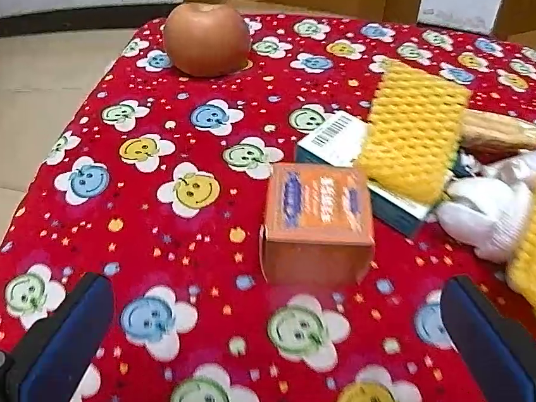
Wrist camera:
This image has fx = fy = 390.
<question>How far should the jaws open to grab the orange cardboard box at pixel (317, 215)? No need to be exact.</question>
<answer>Around 0.05 metres, I'd say.</answer>
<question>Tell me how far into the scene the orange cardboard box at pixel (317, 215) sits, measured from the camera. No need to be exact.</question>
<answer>Roughly 0.17 metres.</answer>
